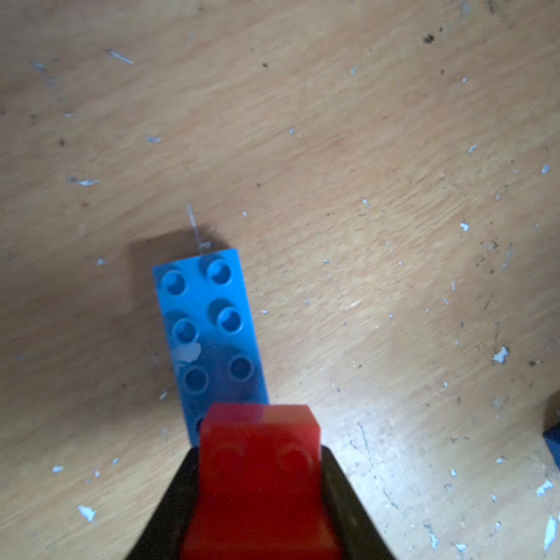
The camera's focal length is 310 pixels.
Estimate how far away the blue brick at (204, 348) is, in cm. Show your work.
Physical size ≈ 3.0 cm
Endpoints: (171, 356), (255, 338)
Size in pixels = √((255 - 171)² + (356 - 338)²) = 86 px
Depth = focal length · physical size / size in pixels = 310 · 3.0 / 86 = 10.8 cm
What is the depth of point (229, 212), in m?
0.132
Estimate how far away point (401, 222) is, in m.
0.139
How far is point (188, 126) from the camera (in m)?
0.130
